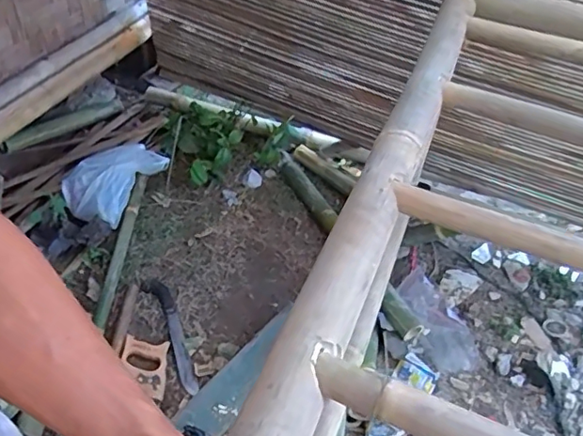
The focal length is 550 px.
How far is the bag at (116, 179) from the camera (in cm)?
186.6
